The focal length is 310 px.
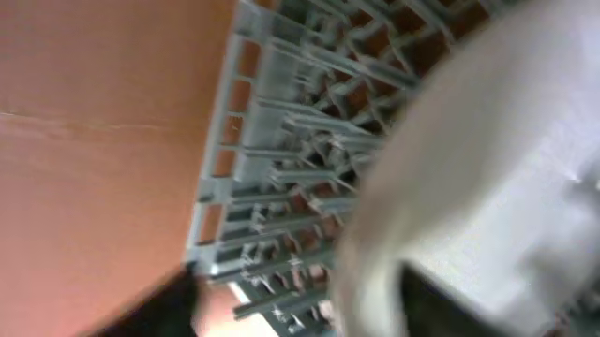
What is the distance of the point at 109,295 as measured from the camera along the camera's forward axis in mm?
478

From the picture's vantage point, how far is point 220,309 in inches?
20.28

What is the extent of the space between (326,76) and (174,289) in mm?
263

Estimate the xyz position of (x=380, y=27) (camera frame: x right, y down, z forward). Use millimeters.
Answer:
(69, -124, 264)

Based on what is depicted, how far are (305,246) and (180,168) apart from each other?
0.230 meters

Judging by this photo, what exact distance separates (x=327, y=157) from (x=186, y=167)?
24.2 cm

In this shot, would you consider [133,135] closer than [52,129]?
No

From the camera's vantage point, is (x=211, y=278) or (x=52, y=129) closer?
(x=52, y=129)

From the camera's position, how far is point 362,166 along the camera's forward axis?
0.279m

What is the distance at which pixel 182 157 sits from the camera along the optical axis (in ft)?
1.443

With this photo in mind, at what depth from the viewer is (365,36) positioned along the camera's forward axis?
27.0cm

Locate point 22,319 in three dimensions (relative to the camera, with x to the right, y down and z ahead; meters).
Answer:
(-0.381, 0.206, 0.414)

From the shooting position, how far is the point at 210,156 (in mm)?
333

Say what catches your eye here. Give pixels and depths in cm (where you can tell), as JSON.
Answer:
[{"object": "pale grey plate", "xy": [487, 168]}, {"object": "dishwasher rack", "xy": [280, 187], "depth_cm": 35.2}]

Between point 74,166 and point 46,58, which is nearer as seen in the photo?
point 46,58

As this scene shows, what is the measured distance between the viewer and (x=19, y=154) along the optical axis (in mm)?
328

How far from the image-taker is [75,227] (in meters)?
0.398

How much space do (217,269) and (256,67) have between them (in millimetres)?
258
